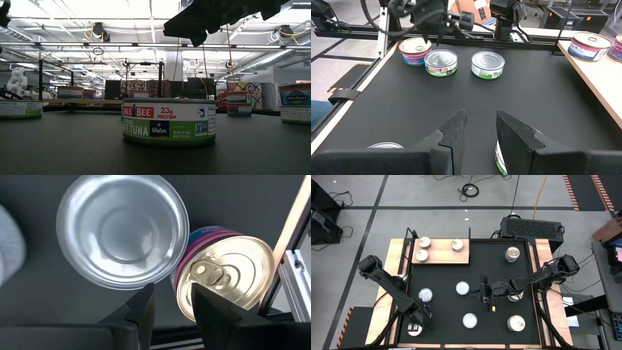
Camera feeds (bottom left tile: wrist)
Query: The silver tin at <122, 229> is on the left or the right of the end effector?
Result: left
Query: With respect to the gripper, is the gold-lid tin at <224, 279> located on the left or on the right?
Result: right
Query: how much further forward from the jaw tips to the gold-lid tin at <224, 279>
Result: 16mm
